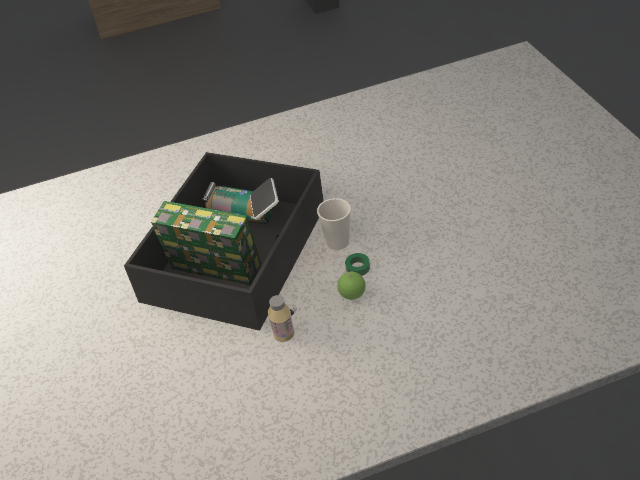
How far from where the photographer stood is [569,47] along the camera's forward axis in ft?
12.363

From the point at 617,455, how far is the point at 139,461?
143.9 cm

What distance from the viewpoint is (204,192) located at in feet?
6.307

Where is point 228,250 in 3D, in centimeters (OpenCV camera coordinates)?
(-19.5, 2.2, 165.1)

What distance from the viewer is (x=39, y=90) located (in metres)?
3.986

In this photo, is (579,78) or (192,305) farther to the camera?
(579,78)

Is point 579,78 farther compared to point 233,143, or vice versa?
point 579,78

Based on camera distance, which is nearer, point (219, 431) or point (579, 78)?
point (219, 431)

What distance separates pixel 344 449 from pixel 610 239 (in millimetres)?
779

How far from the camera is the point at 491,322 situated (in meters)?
1.594

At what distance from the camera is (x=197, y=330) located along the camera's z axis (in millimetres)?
1659

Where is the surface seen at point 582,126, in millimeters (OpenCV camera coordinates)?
(686, -297, 2024)

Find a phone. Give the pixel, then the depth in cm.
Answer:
[263,198], 176.1 cm

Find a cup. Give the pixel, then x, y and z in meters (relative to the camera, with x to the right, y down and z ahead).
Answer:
(335,228), at (0.035, -0.026, 1.730)

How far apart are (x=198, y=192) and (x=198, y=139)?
0.313 meters

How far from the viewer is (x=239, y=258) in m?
1.660

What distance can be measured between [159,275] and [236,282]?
0.188 meters

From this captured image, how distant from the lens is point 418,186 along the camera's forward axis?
1.920m

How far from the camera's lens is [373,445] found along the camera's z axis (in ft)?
4.656
